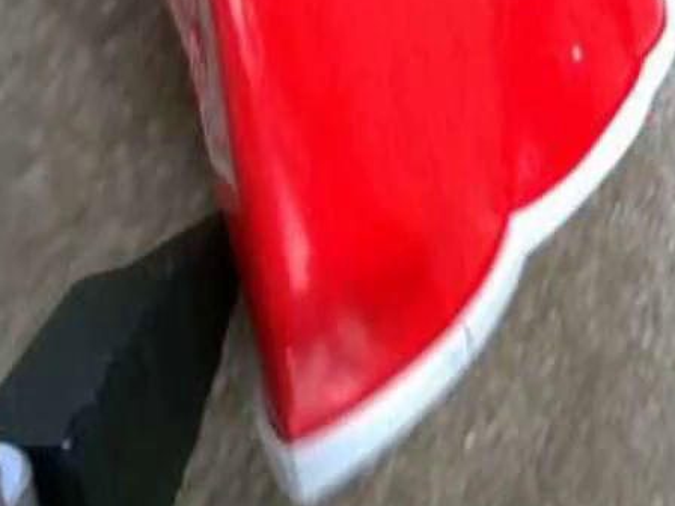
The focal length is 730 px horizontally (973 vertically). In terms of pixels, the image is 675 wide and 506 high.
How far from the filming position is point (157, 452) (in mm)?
101

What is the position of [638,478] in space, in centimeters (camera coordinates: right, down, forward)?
(6.5, 3.7, 15.1)

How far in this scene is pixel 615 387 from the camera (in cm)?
15.5

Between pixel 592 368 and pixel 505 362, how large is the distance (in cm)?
2.4

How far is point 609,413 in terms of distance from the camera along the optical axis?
15.2cm

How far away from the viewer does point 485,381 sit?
13.9 cm

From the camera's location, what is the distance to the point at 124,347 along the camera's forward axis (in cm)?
9.3

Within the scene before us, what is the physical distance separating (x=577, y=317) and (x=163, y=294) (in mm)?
91

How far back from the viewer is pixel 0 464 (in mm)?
80

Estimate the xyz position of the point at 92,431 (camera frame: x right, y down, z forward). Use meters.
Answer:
(-0.027, 0.015, 0.085)

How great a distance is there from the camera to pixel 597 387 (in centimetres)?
15.2

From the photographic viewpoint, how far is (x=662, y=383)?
0.532 feet

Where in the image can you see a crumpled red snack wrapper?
(401, 64)
